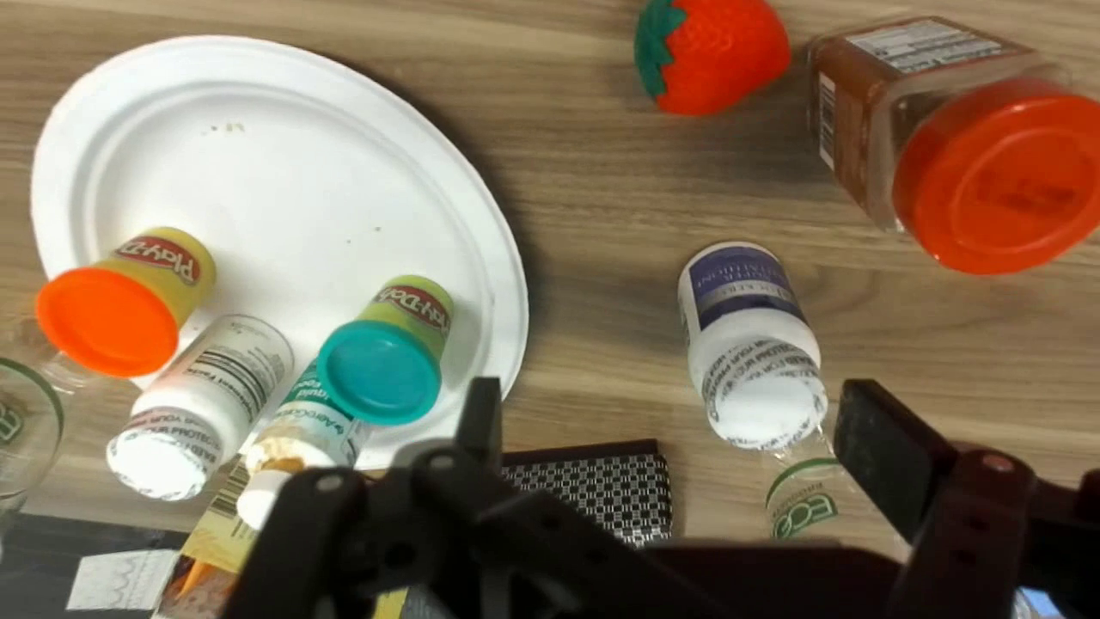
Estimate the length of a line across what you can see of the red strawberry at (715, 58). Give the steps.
Physical size ≈ 5.0 cm
Opposite edges: (634, 58), (790, 58)
Size in the image = 790 − 634 = 156 px
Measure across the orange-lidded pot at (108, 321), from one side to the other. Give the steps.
Physical size ≈ 4.9 cm
Opposite edges: (107, 256), (162, 366)
Size in the image = √((162 − 107)² + (366 − 256)²) = 123 px
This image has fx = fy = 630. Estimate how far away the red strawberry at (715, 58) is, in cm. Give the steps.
Distance from the camera = focal length × physical size / size in the image = 630 × 5.0 / 156 = 20.2 cm
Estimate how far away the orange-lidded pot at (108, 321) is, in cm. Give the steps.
Distance from the camera = focal length × physical size / size in the image = 630 × 4.9 / 123 = 25.1 cm
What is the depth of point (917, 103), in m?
0.159
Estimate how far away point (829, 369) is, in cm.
30.5
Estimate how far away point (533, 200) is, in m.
0.269
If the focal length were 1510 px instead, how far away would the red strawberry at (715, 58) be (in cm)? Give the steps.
Distance from the camera = focal length × physical size / size in the image = 1510 × 5.0 / 156 = 48.4 cm
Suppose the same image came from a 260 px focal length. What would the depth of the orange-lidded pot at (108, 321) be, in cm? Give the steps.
Distance from the camera = focal length × physical size / size in the image = 260 × 4.9 / 123 = 10.4 cm
